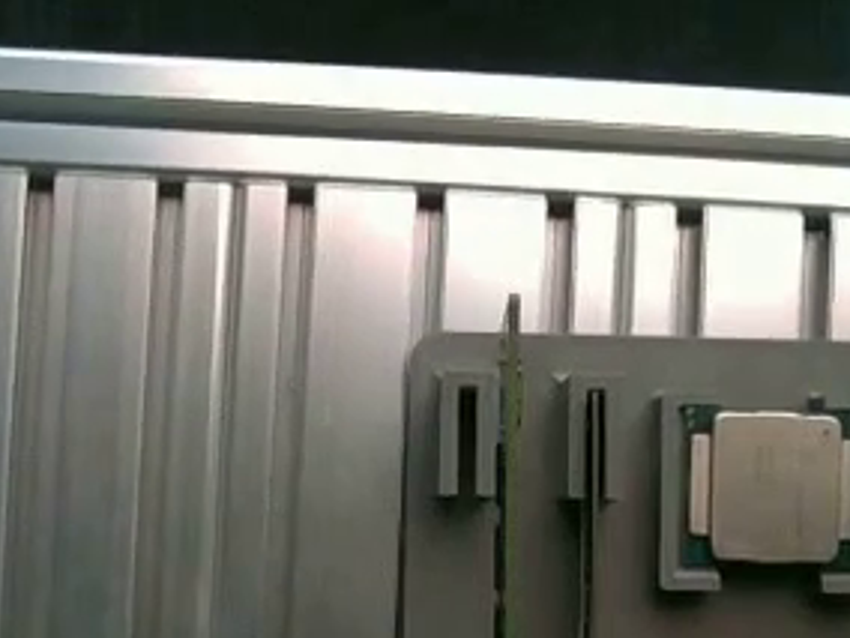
Q1. Would the square silver processor chip located at (779,477) make it through a 6 centimetres-wide passage? True or false?
A1. True.

Q2. How far away does the square silver processor chip located at (779,477) sit from the point where this was shot?
A2. 33.9 centimetres.

